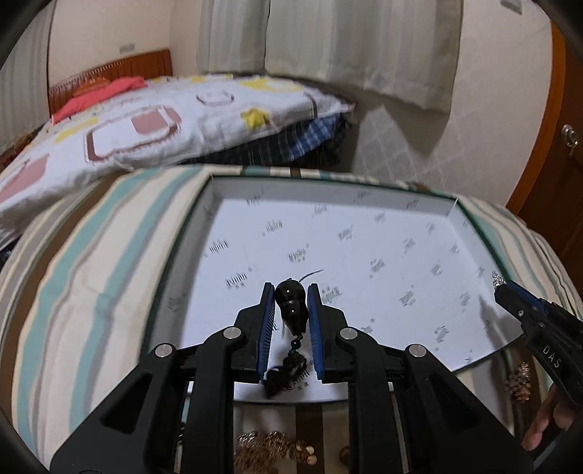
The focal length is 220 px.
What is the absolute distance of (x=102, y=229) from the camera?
20.1cm

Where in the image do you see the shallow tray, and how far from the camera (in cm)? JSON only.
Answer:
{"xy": [470, 233], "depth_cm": 22.5}

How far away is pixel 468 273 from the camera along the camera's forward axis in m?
0.201

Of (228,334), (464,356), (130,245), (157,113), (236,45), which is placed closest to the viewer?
(228,334)

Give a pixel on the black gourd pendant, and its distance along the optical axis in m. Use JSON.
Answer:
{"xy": [290, 302], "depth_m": 0.118}

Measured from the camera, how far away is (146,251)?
18.7cm

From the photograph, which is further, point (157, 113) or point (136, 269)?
point (157, 113)

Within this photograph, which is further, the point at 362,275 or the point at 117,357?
the point at 362,275

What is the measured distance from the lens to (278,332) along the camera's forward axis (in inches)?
5.83

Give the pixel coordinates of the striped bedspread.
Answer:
(91, 273)

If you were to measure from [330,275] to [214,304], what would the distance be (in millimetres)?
99

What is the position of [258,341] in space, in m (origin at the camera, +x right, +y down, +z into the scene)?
(-0.012, 0.040, 0.077)

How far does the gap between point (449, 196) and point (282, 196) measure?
231mm

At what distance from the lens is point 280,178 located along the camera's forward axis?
23.8 centimetres

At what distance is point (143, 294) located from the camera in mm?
155

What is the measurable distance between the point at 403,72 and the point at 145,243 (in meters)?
0.813

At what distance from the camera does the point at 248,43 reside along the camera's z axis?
808 mm

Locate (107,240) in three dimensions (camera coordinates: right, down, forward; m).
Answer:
(-0.207, 0.006, 0.189)

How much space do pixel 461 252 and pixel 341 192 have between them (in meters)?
0.174

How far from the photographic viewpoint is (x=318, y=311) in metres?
0.096

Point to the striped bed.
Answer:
[91,291]
